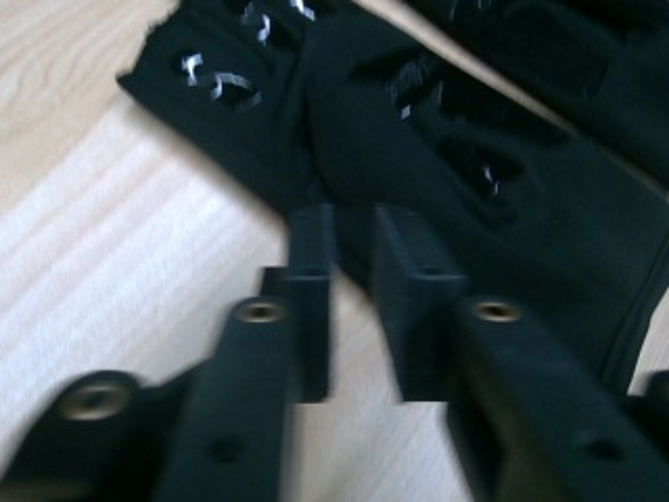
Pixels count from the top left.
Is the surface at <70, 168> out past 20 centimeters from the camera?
No.

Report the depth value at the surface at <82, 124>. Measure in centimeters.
~14.6 centimeters.

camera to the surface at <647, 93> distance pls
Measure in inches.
~7.2 inches.

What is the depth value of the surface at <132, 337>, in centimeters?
~12.0 centimeters.

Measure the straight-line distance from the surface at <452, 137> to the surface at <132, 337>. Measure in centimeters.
~11.8 centimeters.

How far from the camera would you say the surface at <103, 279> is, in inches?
~4.9 inches.

